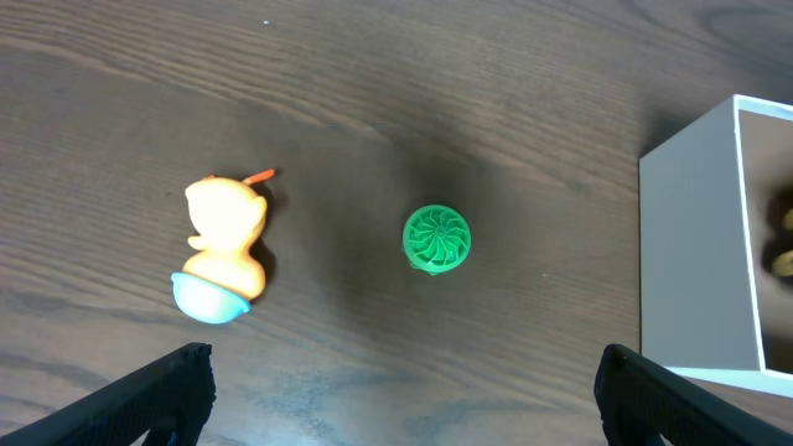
<question>What's the distance to the yellow toy at (218, 283) from the camera position, in inches?</question>
<answer>The yellow toy at (218, 283) sits 10.3 inches from the camera.</answer>
<question>If the hand keeps moving straight where it points, how far until the fingertips are level with the green round toy at (436, 234), in inches?</question>
<answer>For the fingertips to be even with the green round toy at (436, 234), the arm must advance 7.7 inches.</answer>
<question>Sideways move to line up with the yellow toy at (218, 283), please. In inches, please.</question>
<answer>Measured left/right from the fingertips, the yellow toy at (218, 283) sits 4.6 inches to the left.</answer>
<question>How far laterally do the gripper fingers have to travel to be aligned with the green round toy at (436, 234), in inches?</question>
<answer>To be in line with the green round toy at (436, 234), the fingertips should slide 1.1 inches to the right.</answer>
